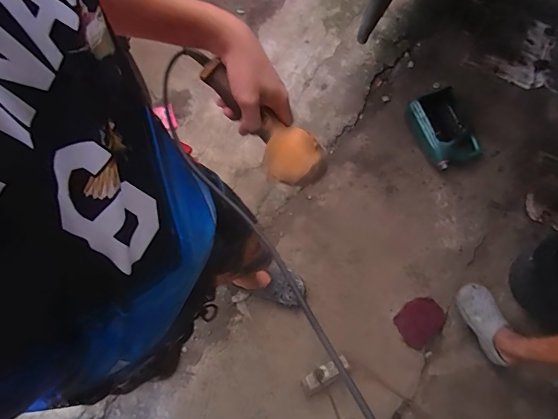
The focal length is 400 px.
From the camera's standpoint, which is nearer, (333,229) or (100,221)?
(100,221)

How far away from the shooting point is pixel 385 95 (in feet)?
4.98

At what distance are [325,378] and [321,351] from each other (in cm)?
7.8

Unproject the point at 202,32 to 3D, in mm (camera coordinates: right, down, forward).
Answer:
(-86, -199, 454)

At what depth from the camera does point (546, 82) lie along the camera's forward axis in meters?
1.48

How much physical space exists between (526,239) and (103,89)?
4.782ft

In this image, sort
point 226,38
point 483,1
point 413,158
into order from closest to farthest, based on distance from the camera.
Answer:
point 226,38, point 413,158, point 483,1

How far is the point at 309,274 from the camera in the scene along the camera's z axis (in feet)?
4.38

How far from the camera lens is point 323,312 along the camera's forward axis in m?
1.29

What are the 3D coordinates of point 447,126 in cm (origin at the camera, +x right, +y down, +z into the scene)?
(61.6, -30.2, 142.2)

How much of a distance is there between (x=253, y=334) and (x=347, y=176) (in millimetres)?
639

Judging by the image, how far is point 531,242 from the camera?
4.354 ft

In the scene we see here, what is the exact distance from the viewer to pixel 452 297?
131.0 cm

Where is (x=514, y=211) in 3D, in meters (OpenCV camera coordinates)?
(0.833, 0.009, 1.368)

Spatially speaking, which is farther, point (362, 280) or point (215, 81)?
point (362, 280)

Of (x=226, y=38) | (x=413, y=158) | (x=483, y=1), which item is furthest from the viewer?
(x=483, y=1)

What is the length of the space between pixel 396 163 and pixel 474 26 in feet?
2.32

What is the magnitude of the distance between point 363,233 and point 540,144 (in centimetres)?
77.7

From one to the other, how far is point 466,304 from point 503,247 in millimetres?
354

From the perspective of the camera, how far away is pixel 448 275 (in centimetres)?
131.9

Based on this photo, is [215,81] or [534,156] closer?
[215,81]

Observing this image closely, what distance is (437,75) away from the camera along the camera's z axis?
5.139 feet

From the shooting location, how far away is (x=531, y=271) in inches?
48.64
